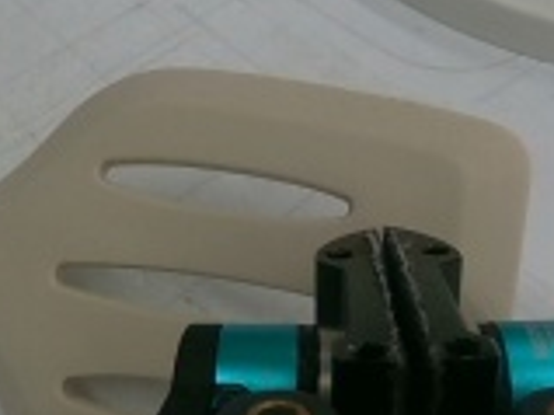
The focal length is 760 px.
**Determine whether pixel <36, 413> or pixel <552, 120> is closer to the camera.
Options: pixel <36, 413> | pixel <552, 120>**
pixel <36, 413>

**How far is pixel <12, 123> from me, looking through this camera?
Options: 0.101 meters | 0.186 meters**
0.186 meters

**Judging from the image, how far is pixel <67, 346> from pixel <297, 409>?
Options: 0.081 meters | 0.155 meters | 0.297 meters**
0.081 meters

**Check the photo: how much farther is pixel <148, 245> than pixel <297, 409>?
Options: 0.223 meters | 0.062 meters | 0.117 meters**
0.062 meters

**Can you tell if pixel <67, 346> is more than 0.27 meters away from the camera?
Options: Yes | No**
No

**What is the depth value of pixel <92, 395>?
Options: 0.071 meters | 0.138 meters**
0.138 meters

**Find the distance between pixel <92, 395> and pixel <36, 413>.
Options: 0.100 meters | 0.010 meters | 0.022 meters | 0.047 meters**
0.010 meters

